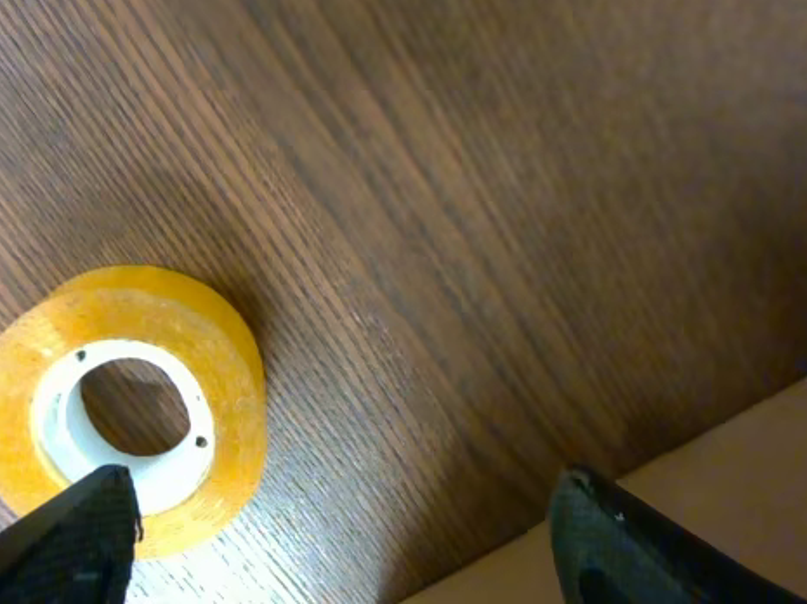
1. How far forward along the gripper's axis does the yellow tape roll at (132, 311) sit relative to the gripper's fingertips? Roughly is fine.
That'd be 2 cm.
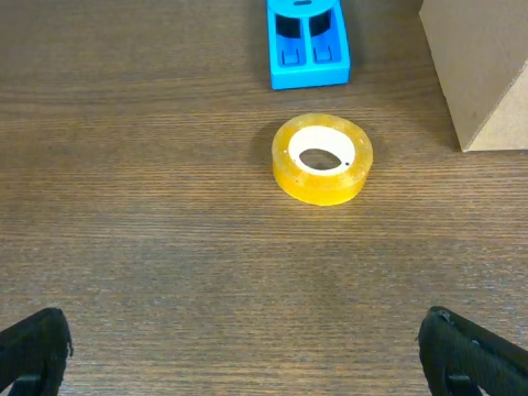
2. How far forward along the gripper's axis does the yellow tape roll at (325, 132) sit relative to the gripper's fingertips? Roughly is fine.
That'd be 14 cm.
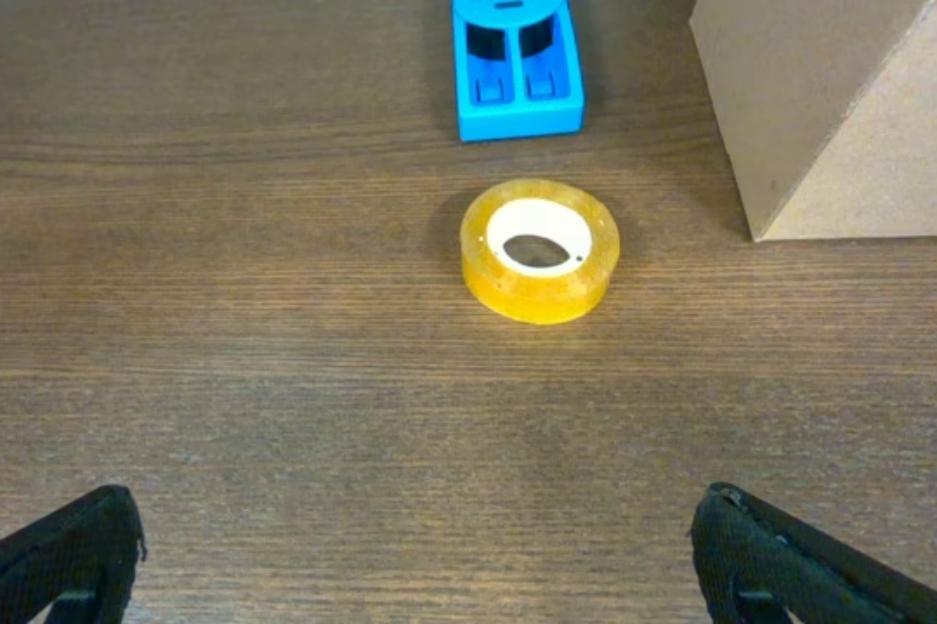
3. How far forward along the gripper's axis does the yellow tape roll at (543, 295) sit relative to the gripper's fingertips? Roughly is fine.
That'd be 11 cm.
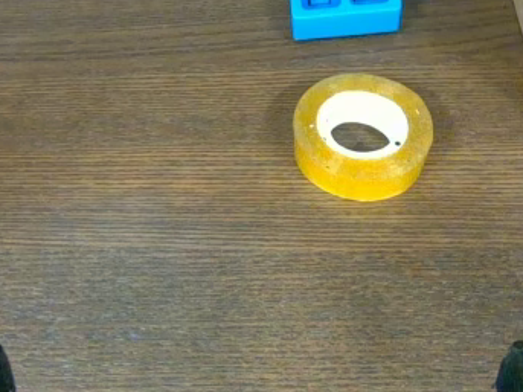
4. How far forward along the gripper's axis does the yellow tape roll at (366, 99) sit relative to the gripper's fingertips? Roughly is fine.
That'd be 14 cm.
